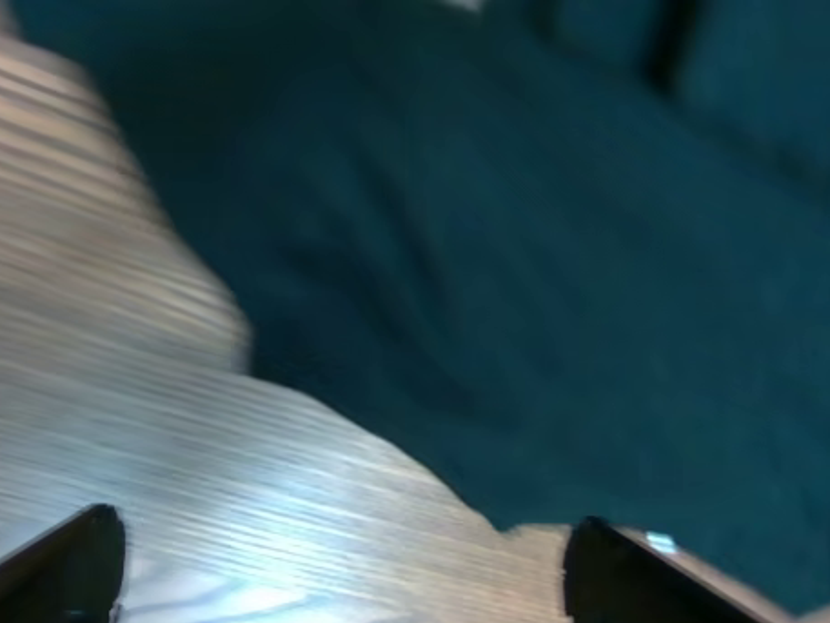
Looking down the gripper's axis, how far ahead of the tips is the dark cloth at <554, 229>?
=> 0.144 m from the fingertips.
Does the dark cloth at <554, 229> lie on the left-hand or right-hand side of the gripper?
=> Right.
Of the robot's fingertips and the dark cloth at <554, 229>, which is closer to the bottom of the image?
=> The robot's fingertips are closer to the bottom edge than the dark cloth at <554, 229>.
